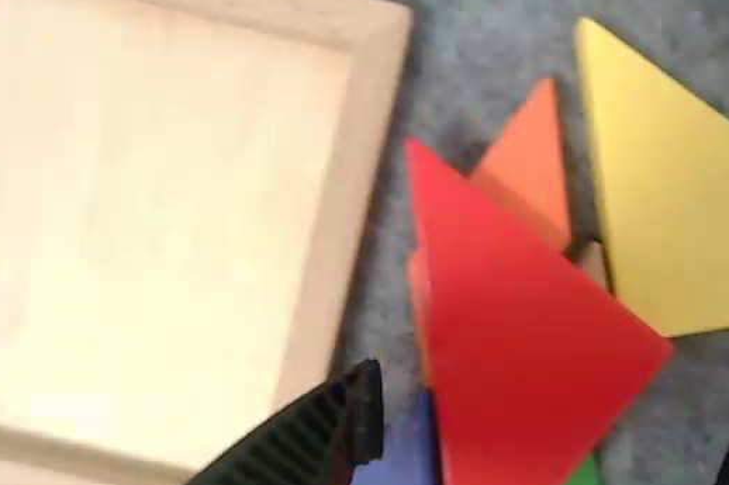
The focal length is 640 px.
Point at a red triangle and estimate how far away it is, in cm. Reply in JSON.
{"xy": [541, 357], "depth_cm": 12.8}
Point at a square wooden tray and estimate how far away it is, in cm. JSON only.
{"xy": [178, 111], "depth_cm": 14.6}
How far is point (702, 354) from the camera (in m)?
0.148
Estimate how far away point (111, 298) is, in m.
0.151
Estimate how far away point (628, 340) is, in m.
0.127
